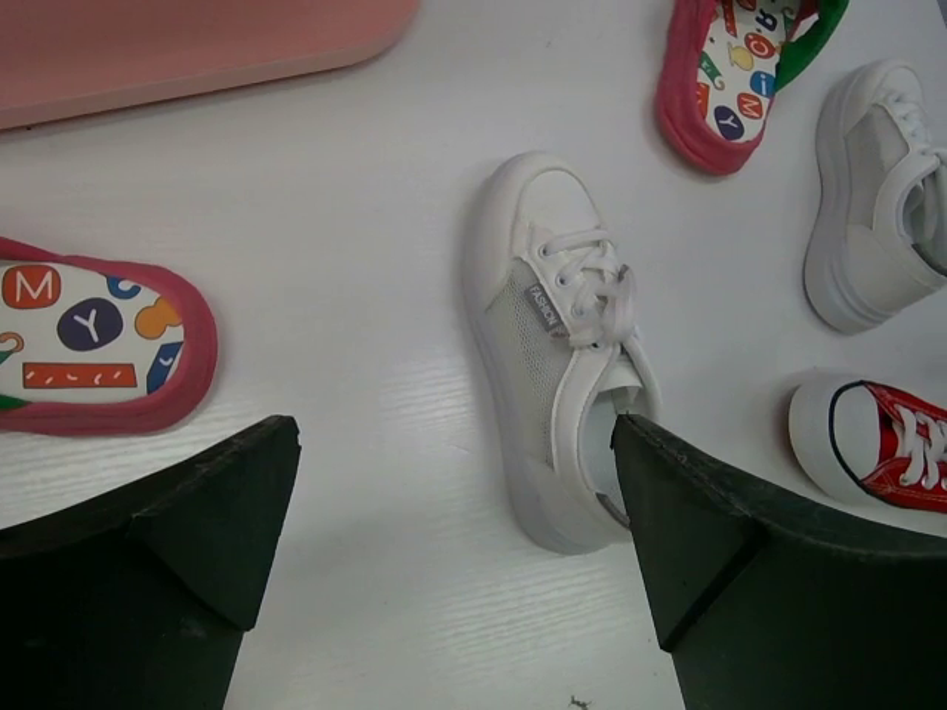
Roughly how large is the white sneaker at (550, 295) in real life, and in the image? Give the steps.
Actual span ≈ 22.4 cm
Edge pixels: (519, 157), (608, 543)
Span in pixels = √((608 - 519)² + (543 - 157)²) = 396 px
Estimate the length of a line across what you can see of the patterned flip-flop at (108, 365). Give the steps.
Actual span ≈ 8.1 cm
Edge pixels: (108, 262), (108, 432)
Span in pixels = 432 - 262 = 170 px
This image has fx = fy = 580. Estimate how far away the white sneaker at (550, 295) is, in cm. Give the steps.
Distance = focal length × actual span / span in pixels = 580 × 22.4 / 396 = 32.8 cm
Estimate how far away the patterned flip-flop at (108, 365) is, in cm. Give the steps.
Distance = focal length × actual span / span in pixels = 580 × 8.1 / 170 = 27.6 cm
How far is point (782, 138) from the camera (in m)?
0.471
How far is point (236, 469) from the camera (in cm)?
11.4
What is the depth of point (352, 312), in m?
0.336
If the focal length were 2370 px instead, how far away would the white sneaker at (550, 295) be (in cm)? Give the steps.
Distance = focal length × actual span / span in pixels = 2370 × 22.4 / 396 = 134.1 cm
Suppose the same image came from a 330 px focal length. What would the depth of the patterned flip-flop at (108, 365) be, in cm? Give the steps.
Distance = focal length × actual span / span in pixels = 330 × 8.1 / 170 = 15.7 cm
